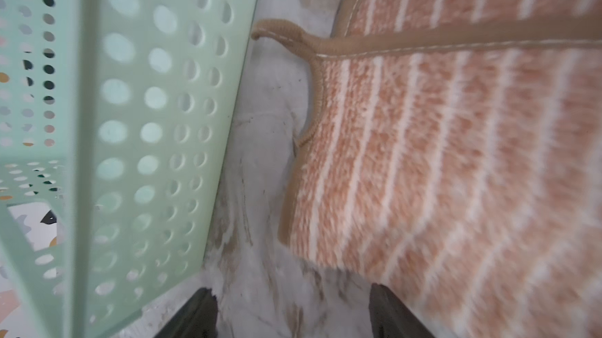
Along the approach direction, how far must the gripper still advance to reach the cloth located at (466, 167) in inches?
0.6 inches
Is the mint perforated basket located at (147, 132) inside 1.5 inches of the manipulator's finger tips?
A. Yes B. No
B
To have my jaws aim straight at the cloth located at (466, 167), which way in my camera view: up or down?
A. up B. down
A
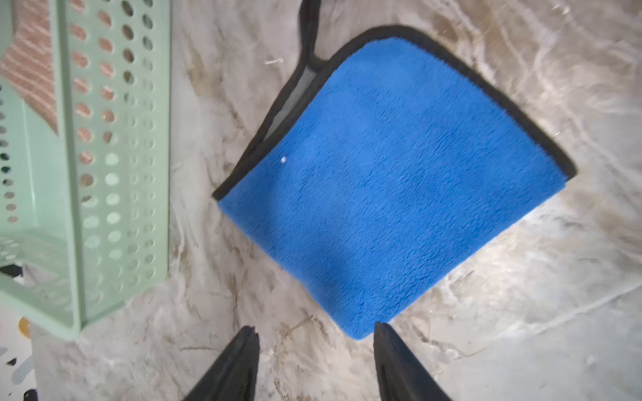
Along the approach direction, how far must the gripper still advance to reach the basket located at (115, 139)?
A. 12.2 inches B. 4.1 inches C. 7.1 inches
B
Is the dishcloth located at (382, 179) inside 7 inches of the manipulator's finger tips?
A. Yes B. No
A
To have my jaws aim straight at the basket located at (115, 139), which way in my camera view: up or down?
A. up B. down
A
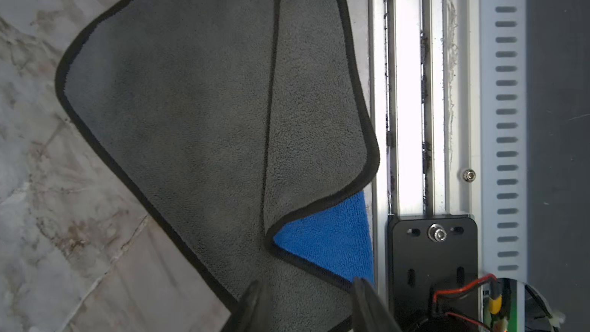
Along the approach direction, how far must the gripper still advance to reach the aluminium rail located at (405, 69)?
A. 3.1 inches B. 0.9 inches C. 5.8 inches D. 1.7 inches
C
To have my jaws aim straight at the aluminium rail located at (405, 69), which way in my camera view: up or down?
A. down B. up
B
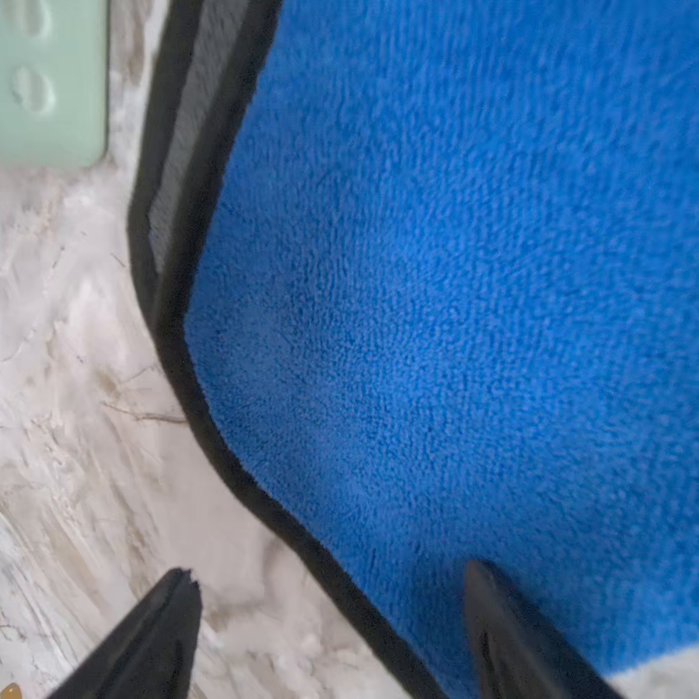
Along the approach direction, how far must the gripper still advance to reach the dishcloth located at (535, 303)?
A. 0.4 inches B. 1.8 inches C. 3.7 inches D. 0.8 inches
A
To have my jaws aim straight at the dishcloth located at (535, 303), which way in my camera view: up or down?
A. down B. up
B
